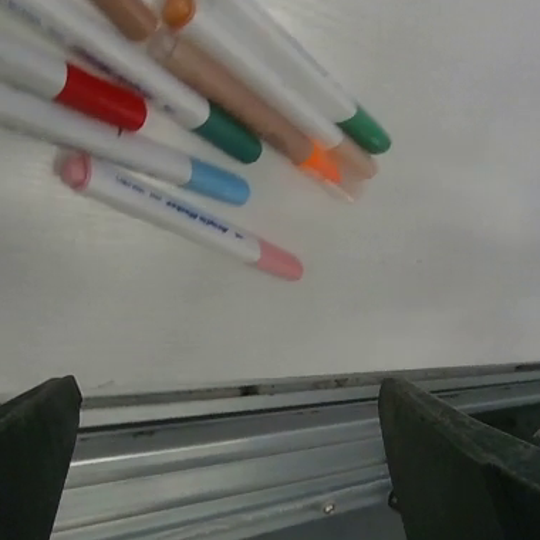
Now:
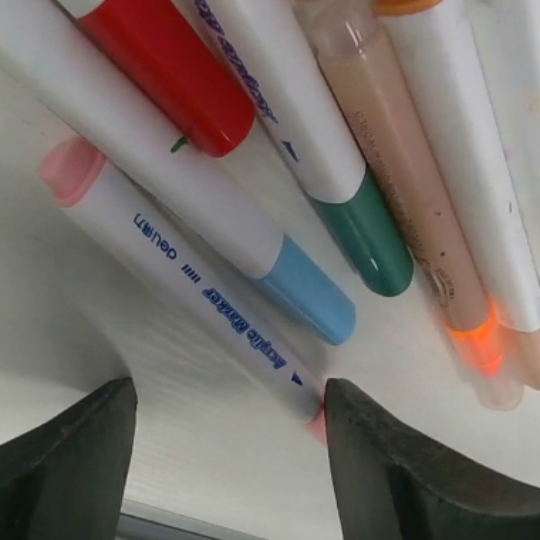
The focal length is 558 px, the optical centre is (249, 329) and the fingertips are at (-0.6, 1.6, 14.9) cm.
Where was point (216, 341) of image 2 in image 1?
[185, 231]
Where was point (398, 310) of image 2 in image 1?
[266, 168]
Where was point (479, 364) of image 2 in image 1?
[326, 178]
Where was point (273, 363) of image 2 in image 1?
[221, 230]
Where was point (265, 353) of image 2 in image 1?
[214, 226]
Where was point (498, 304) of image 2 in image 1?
[313, 139]
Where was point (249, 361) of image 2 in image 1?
[208, 235]
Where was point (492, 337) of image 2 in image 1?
[323, 159]
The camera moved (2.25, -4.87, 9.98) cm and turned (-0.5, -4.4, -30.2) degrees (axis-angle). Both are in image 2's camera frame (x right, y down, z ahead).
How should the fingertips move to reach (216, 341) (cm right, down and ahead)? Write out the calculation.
In image 1: (185, 231)
Lens distortion: small
With the camera's turn undone = (185, 231) rotated by (0.5, 4.4, 30.2) degrees = (285, 219)
Shift in y = 219 - 341 = -122 px
Pixels from centre = 219 - 329 = -110 px
Depth = (focal length * move down - pixels from centre * move ahead) / shift = (558 * (-4.87) - (-110) * 9.98) / (-122) = (-2717.46 - (-1097.8)) / (-122) = -1619.66 / (-122) = 13.3 cm
Right of the camera = (x - centre x) * depth / focal length = (216 - 249) * 13.3 / 558 = -0.8 cm
Down from the camera = (y - centre y) * depth / focal length = (341 - 329) * 13.3 / 558 = 0.3 cm
Offset = (right, down, depth) - fingertips = (-0.8, 0.3, 13.3) - (-0.6, 1.6, 14.9) = (-0.2, -1.3, -1.6) cm
Is that point where the fingertips would close? no
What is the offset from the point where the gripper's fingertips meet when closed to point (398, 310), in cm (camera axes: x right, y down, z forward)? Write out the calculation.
In image 1: (266, 168)
Lens distortion: small
With the camera's turn undone = (266, 168) rotated by (0.5, 4.4, 30.2) degrees = (388, 203)
Shift in y = 203 - 310 = -107 px
Pixels from centre = 203 - 329 = -126 px
Depth = (focal length * move down - pixels from centre * move ahead) / shift = (558 * (-4.87) - (-126) * 9.98) / (-107) = (-2717.46 - (-1257.48)) / (-107) = -1459.98 / (-107) = 13.6 cm
Right of the camera = (x - centre x) * depth / focal length = (398 - 249) * 13.6 / 558 = 3.6 cm
Down from the camera = (y - centre y) * depth / focal length = (310 - 329) * 13.6 / 558 = -0.5 cm
Offset = (right, down, depth) - fingertips = (3.6, -0.5, 13.6) - (-0.6, 1.6, 14.9) = (4.2, -2.1, -1.3) cm
Is that point where the fingertips would close? no
